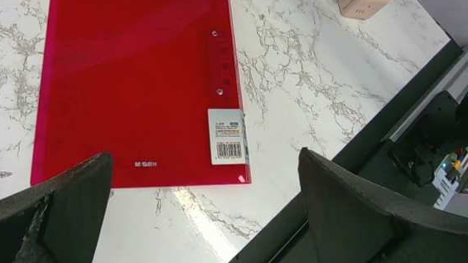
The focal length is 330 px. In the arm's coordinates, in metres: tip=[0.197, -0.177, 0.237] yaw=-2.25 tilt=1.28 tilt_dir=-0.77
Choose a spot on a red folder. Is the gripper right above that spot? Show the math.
Red folder: at (139, 63)
Going straight down, the gripper lands at: (145, 213)
Gap right in the picture ≈ -0.020 m
Gap up in the picture ≈ 0.179 m
Picture right, in the arm's axes = (cos(yaw), sin(yaw)) = (cos(-2.25), sin(-2.25)) = (-0.628, -0.778)
Picture up, in the arm's axes = (-sin(yaw), cos(yaw)) = (0.778, -0.628)
Move = gap right × picture right + gap up × picture up = -0.020 × (-0.628, -0.778) + 0.179 × (0.778, -0.628) = (0.152, -0.097) m
New position = tip + move = (0.197, -0.177) + (0.152, -0.097) = (0.349, -0.274) m
Distance to move = √(0.152² + (-0.097)²) = 0.180 m
Lined up (within 0.02 m)? 0.180 ≥ 0.02, so no
